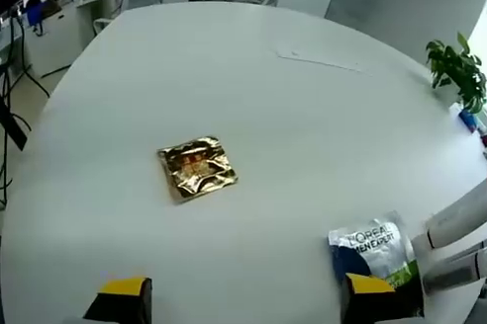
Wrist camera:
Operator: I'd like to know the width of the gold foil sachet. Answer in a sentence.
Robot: Side to side, the width of the gold foil sachet is about 2.4 inches.
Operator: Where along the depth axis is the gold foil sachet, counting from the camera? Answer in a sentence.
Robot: The camera sees the gold foil sachet at a depth of 7.7 inches.
